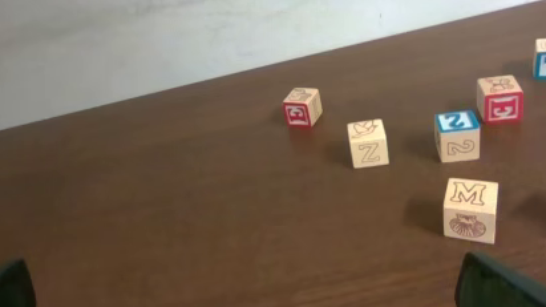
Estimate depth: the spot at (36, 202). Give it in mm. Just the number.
459
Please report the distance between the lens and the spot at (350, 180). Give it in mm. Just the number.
378
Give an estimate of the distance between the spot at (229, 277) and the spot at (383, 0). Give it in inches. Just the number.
16.9
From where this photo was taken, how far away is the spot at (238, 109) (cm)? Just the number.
52.7
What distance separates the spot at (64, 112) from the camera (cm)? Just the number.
64.2
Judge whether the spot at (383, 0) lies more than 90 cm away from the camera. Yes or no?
no
